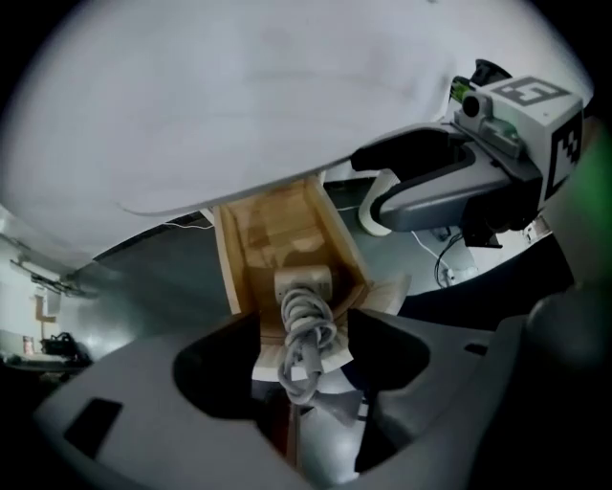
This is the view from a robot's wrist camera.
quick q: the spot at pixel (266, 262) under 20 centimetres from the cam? no
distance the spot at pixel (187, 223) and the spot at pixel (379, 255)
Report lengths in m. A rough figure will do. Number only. 1.55
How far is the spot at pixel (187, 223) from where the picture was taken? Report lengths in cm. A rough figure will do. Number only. 98
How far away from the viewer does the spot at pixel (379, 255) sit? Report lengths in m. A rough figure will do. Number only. 1.04
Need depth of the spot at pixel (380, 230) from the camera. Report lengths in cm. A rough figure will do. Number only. 104
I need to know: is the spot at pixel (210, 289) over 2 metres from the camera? no
